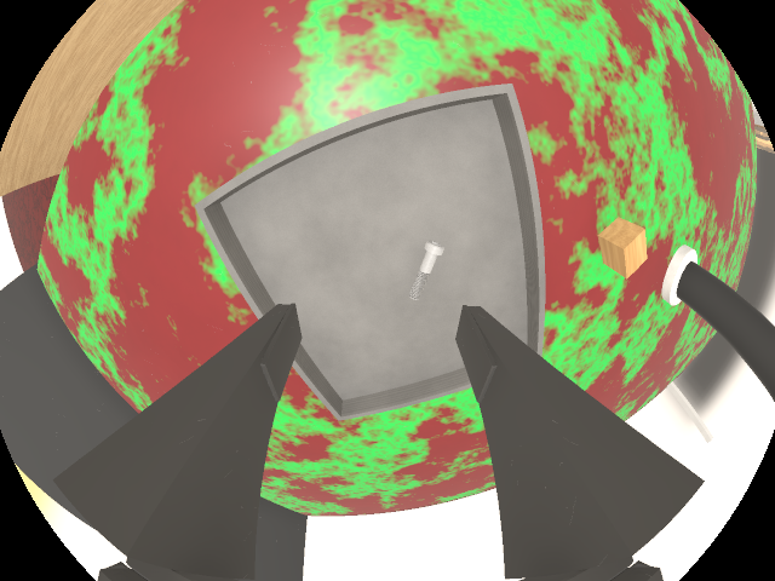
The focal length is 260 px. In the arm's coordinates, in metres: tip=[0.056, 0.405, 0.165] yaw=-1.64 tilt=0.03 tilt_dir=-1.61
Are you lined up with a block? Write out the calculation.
Block: at (623, 246)
Going straight down, the gripper lands at: (376, 250)
Offset right in the image ≈ 0.198 m
Offset up in the image ≈ 0.026 m
Image right, in the arm's axes = (cos(yaw), sin(yaw)) = (cos(-1.64), sin(-1.64)) = (-0.069, -0.998)
Image up, in the arm's axes = (-sin(yaw), cos(yaw)) = (0.998, -0.069)
Move = offset right · image right + offset up · image up = 0.198 · (-0.069, -0.998) + 0.026 · (0.998, -0.069) = (0.012, -0.199) m
New position = tip + move = (0.056, 0.405) + (0.012, -0.199) = (0.068, 0.206) m
Length of the move = √(0.012² + (-0.199)²) = 0.199 m
Lined up (within 0.02 m)? 0.199 ≥ 0.02, so no
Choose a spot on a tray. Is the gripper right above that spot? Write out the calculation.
Tray: at (374, 236)
Going straight down, the gripper lands at: (376, 250)
Offset right in the image ≈ -0.001 m
Offset up in the image ≈ 0.010 m
Image right, in the arm's axes = (cos(yaw), sin(yaw)) = (cos(-1.64), sin(-1.64)) = (-0.069, -0.998)
Image up, in the arm's axes = (-sin(yaw), cos(yaw)) = (0.998, -0.069)
Move = offset right · image right + offset up · image up = -0.001 · (-0.069, -0.998) + 0.010 · (0.998, -0.069) = (0.010, 0.000) m
New position = tip + move = (0.056, 0.405) + (0.010, 0.000) = (0.066, 0.405) m
Length of the move = √(0.010² + 0.000²) = 0.010 m
Lined up (within 0.02 m)? 0.010 < 0.02, so yes
